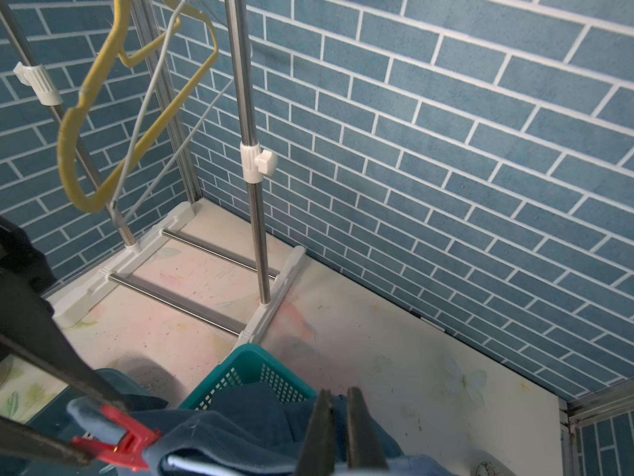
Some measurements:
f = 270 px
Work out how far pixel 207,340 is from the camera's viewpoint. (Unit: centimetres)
60.3 cm
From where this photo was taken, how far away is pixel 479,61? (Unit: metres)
0.360 m
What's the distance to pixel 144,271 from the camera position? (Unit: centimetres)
70.5 cm
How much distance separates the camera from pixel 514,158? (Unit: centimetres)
39.6 cm
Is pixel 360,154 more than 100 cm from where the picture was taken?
No
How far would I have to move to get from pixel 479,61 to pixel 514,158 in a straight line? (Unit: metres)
0.143 m
